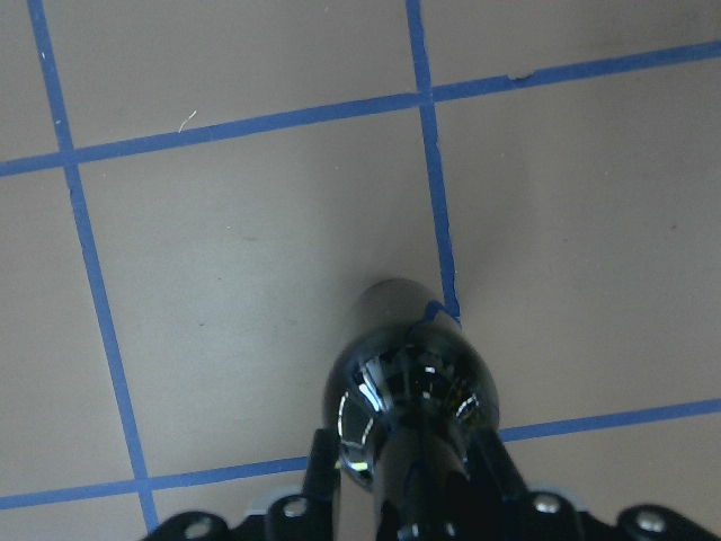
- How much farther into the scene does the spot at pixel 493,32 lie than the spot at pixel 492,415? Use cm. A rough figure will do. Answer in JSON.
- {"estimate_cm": 13}
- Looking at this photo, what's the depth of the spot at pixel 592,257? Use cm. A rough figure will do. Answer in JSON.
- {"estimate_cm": 35}
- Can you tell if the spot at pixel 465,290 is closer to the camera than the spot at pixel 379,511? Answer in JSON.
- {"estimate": false}
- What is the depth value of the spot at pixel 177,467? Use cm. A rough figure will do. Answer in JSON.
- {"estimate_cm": 38}
